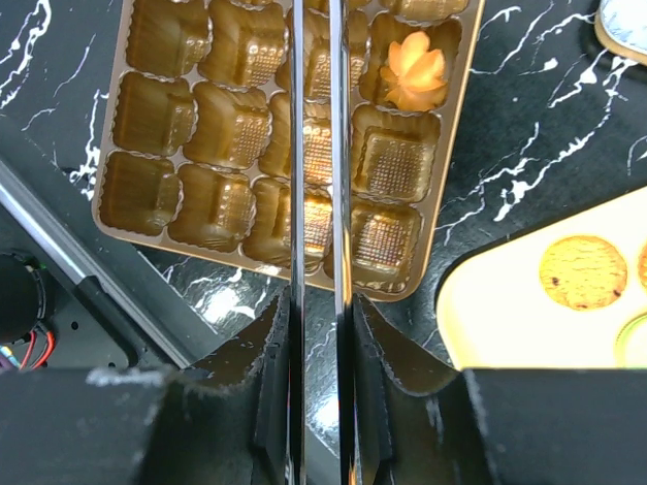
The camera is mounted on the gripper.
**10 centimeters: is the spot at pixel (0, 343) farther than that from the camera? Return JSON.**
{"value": true}

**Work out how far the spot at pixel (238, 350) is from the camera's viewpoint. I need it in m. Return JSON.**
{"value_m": 0.09}

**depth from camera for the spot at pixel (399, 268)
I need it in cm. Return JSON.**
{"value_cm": 22}

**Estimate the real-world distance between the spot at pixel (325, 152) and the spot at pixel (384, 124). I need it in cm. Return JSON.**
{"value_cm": 4}

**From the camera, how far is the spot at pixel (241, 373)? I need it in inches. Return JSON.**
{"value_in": 3}

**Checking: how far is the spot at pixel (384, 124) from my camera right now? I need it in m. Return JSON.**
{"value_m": 0.21}

